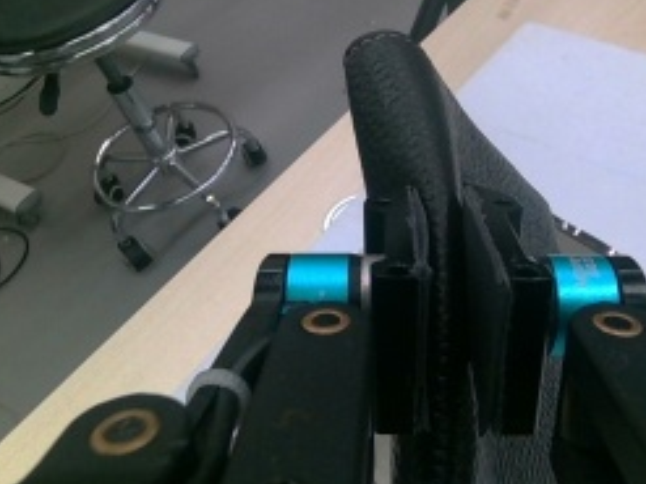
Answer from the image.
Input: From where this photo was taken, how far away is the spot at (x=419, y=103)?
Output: Approx. 12.2 cm.
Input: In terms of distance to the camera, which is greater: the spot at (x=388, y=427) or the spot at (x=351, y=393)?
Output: The spot at (x=388, y=427).
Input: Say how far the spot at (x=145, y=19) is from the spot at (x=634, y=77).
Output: Approx. 74.8 cm.
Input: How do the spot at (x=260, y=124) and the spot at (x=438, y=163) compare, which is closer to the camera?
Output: The spot at (x=438, y=163).
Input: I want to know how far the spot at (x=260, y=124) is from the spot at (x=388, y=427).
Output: Approx. 139.7 cm.
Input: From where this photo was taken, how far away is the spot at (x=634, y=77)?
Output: Approx. 38.7 cm.
